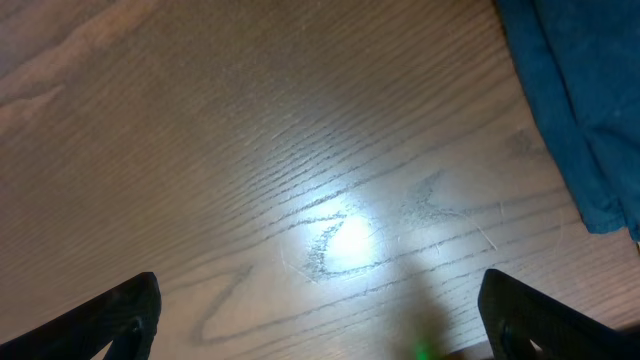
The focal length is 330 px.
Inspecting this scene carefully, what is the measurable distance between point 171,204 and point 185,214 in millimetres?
13

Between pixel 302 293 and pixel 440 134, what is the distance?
16.6cm

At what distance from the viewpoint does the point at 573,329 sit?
0.062 metres

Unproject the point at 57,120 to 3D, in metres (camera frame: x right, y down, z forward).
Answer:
(-0.182, -0.041, 0.226)

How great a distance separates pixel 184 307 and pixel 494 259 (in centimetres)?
26.0

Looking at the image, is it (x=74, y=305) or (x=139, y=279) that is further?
(x=74, y=305)

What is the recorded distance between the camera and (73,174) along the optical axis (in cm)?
24.1

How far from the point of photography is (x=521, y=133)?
0.207m

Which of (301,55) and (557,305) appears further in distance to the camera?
(301,55)

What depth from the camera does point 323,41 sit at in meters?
0.194

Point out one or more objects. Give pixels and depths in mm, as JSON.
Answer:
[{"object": "blue garment", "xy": [579, 100], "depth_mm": 182}]

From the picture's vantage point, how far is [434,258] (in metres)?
0.248

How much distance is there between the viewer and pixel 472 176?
22.0 cm

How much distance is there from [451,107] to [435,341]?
20.2 centimetres

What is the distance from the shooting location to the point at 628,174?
0.194m

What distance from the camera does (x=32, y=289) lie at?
29.0 centimetres

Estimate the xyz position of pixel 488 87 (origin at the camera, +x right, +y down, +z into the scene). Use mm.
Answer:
(105, -56, 197)

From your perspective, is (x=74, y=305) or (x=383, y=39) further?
(x=74, y=305)
